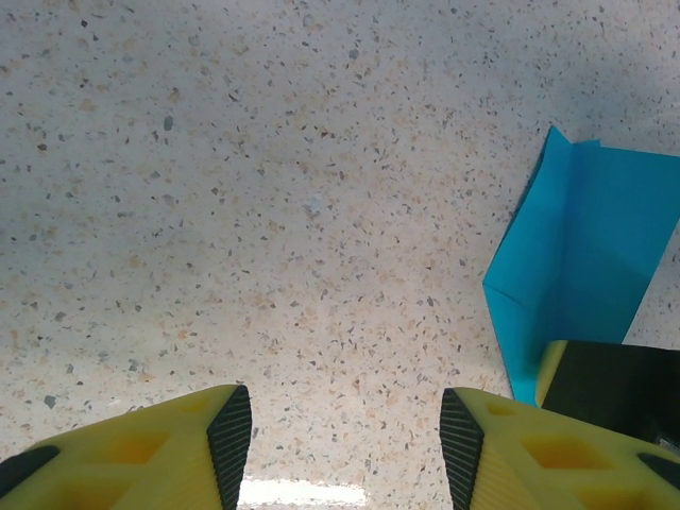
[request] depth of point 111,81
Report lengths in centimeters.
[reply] about 14.6 cm
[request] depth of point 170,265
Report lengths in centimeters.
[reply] about 15.4 cm
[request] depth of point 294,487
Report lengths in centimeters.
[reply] about 17.3 cm
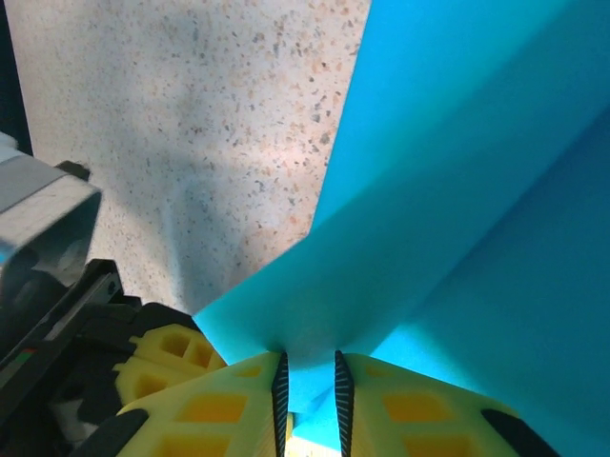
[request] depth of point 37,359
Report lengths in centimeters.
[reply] about 12.0 cm
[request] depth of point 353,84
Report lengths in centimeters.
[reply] about 9.9 cm
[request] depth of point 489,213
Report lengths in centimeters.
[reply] about 7.7 cm
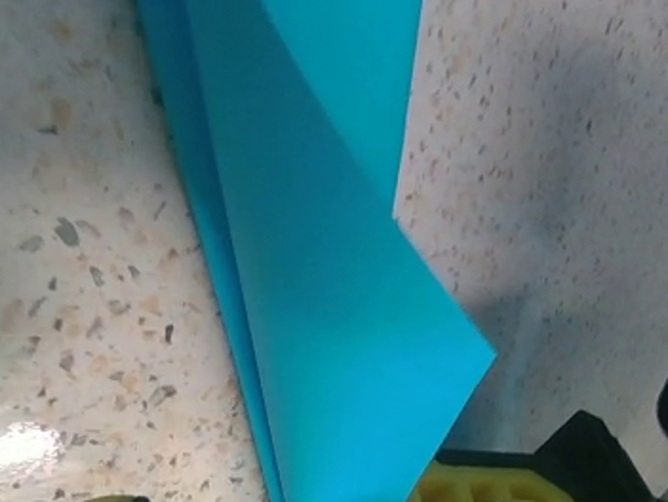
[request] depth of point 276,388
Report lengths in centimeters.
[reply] about 13.7 cm
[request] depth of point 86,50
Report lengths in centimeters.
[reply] about 10.7 cm
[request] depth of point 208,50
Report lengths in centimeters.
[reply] about 10.7 cm
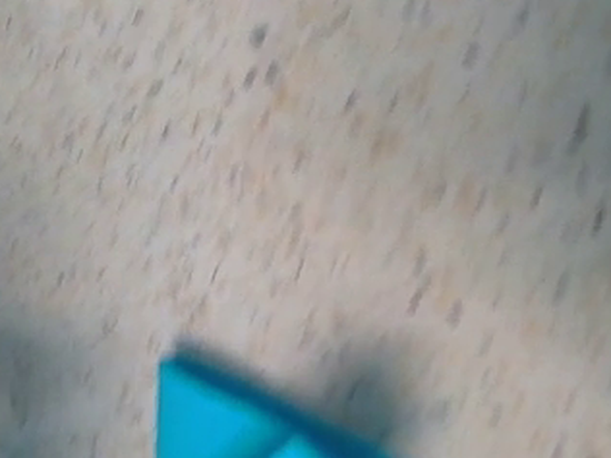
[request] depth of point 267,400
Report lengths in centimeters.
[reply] about 17.1 cm
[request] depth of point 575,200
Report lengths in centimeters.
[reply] about 12.2 cm
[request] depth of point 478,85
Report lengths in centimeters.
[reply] about 13.2 cm
